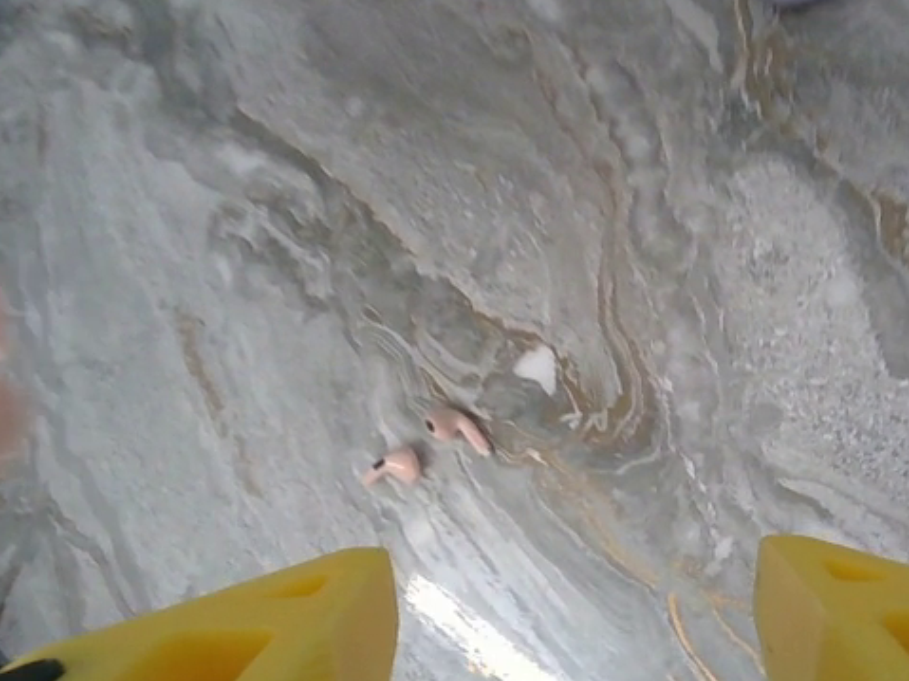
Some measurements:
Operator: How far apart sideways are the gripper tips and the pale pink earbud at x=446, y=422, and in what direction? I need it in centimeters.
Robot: Roughly 5.2 centimeters left.
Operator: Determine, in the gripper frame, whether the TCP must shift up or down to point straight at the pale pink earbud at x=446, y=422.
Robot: The gripper should go down.
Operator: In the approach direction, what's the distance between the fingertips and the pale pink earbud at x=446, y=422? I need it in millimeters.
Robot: 200 millimeters ahead.
